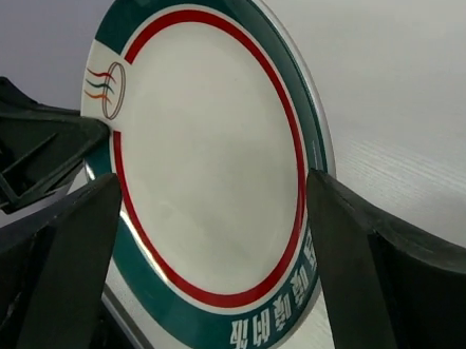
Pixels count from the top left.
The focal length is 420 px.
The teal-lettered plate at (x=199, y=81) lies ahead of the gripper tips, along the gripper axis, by 7.9 cm.
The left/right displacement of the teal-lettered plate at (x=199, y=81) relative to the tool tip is 1.0 cm to the left.
